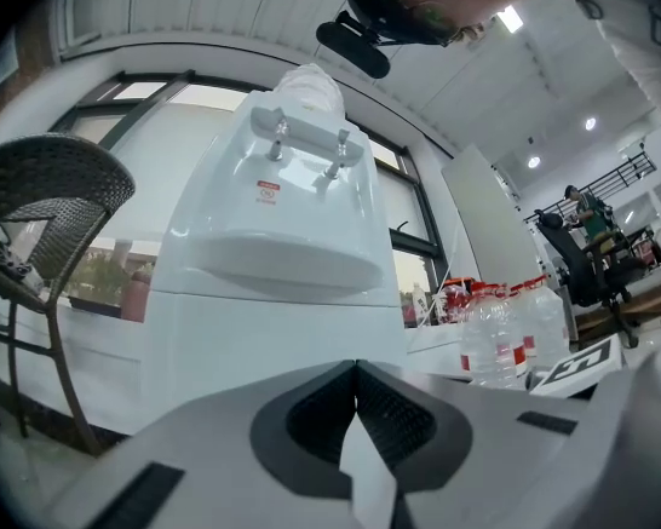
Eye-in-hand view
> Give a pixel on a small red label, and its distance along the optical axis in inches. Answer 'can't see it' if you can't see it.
(x=268, y=190), 10 inches
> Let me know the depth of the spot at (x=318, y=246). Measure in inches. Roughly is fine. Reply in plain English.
Somewhere near 7 inches.
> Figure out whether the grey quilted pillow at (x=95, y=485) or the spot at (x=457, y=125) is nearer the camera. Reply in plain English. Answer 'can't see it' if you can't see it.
can't see it
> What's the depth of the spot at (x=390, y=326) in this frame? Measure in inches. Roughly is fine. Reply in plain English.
I'd say 9 inches.
